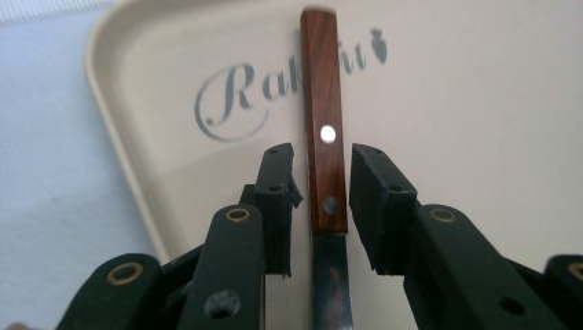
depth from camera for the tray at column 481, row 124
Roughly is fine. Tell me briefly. 148 mm, roughly.
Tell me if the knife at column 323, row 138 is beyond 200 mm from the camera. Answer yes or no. No.
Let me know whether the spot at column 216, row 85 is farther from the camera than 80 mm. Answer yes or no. Yes.
